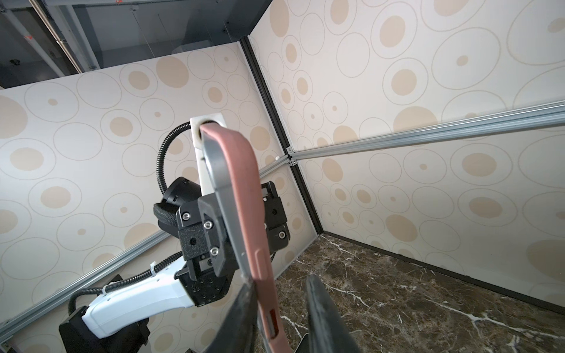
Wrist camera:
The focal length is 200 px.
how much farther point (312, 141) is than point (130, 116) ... 7.4 inches.
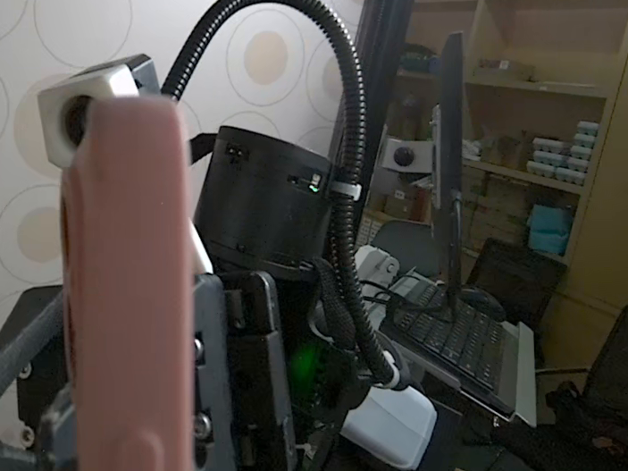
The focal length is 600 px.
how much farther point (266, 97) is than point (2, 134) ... 6.8 inches.
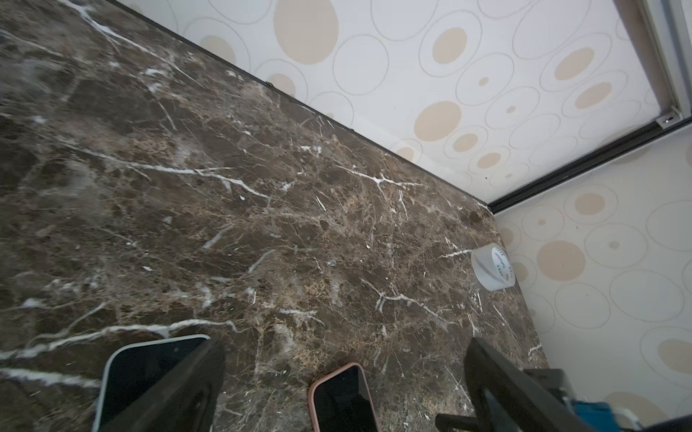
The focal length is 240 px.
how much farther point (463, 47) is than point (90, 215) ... 8.2 inches.
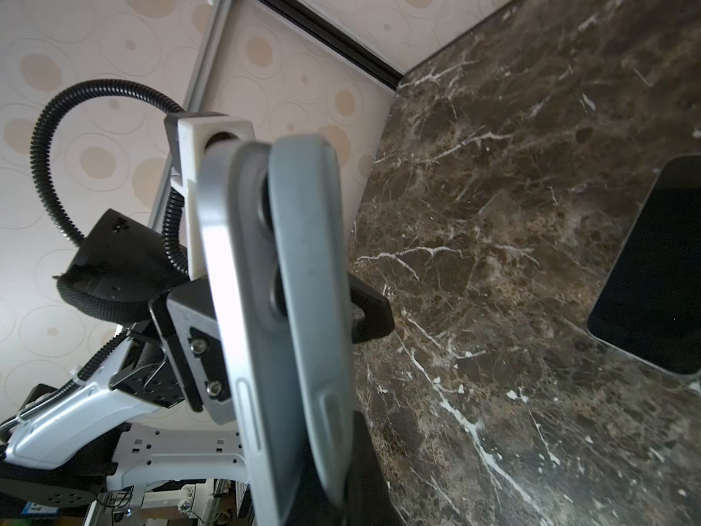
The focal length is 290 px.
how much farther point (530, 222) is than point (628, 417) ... 4.2 inches.
